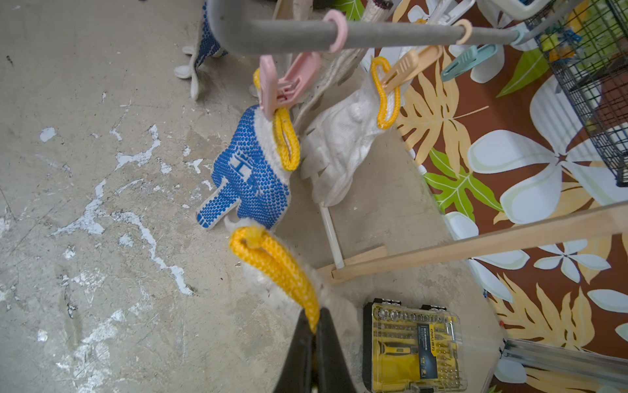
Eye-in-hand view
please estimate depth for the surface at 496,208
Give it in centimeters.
47.4 centimeters
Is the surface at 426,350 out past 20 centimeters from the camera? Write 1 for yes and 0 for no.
1
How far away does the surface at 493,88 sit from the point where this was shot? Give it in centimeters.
41.0 centimeters
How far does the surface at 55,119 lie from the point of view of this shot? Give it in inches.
10.0 inches
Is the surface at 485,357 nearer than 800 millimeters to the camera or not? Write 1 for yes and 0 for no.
1
